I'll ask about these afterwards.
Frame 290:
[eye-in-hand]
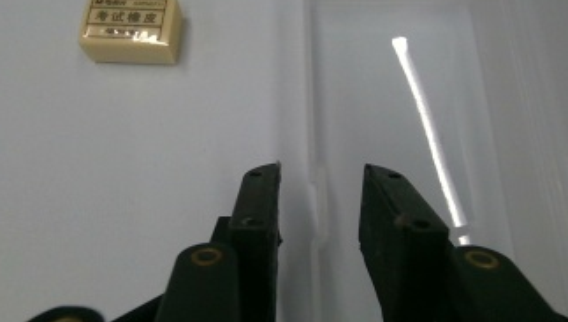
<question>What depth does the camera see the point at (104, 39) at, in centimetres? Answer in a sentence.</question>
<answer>Measured from the camera, the point at (104, 39) is 13.4 cm away.</answer>
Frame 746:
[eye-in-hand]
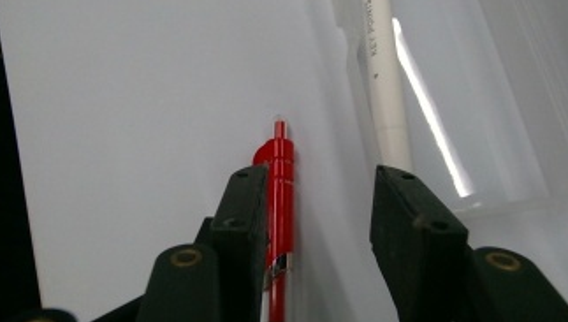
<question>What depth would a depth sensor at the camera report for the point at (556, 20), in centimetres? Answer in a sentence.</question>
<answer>The distance from the camera to the point at (556, 20) is 17.3 cm.</answer>
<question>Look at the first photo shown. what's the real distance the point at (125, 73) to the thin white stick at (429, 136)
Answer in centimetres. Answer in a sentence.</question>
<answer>Taking depth into account, the point at (125, 73) and the thin white stick at (429, 136) are 11.5 cm apart.</answer>
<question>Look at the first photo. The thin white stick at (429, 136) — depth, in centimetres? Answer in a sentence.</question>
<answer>The camera sees the thin white stick at (429, 136) at a depth of 13.8 cm.</answer>
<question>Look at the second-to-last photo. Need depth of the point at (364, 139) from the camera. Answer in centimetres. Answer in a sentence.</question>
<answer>Looking through the camera, the point at (364, 139) is about 13.8 cm away.</answer>
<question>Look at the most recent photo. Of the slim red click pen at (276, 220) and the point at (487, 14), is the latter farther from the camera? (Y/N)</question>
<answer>Y</answer>
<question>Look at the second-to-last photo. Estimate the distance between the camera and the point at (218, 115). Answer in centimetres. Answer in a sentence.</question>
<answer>Relative to the camera, the point at (218, 115) sits at a depth of 14.0 cm.</answer>
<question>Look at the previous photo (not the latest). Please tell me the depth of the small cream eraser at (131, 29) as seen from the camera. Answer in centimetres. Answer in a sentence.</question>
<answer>The small cream eraser at (131, 29) lies at roughly 13.6 cm from the camera.</answer>
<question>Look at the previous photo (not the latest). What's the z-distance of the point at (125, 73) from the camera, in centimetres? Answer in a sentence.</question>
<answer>Seen from the camera, the point at (125, 73) lies at a depth of 14.4 cm.</answer>
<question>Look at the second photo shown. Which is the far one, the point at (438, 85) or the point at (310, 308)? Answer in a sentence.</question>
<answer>Of the point at (438, 85) and the point at (310, 308), the more remote from the camera is the point at (438, 85).</answer>
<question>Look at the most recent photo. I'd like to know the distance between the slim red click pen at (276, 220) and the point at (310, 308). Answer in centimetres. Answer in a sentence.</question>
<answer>The estimated distance from the point at (310, 308) to the slim red click pen at (276, 220) is 3.4 cm.</answer>
